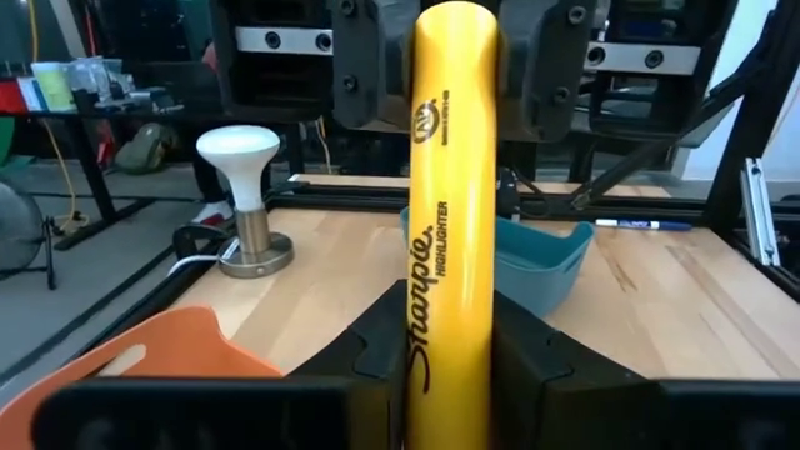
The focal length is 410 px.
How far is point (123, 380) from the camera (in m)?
0.035
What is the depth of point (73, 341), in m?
1.629
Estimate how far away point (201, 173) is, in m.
2.687
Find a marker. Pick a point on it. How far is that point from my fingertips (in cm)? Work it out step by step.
Where the fingertips would meet: at (441, 299), depth ~ 11.0 cm
Marker: at (451, 188), depth ~ 8.1 cm
Forward = object depth - fingertip depth = 8.1 - 11.0 = -2.9 cm
Right of the fingertips ~ 0.0 cm
Down from the fingertips ~ -2.7 cm
Straight-line distance = sqrt(forward**2 + right**2 + down**2) = sqrt((-2.9)**2 + 0.0**2 + (-2.7)**2) = 4.0 cm
